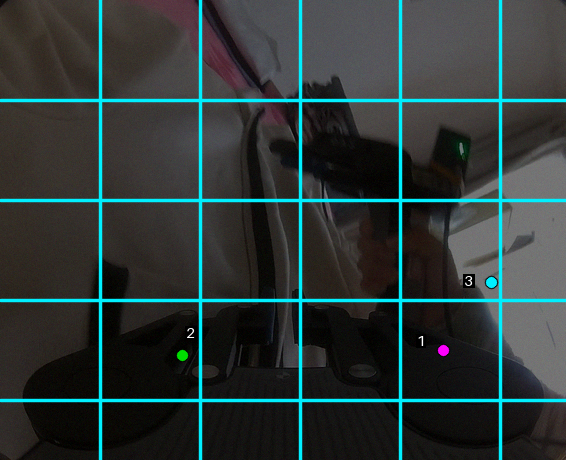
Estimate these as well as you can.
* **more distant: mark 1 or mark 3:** mark 3
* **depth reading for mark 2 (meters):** 0.08
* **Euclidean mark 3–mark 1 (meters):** 2.75
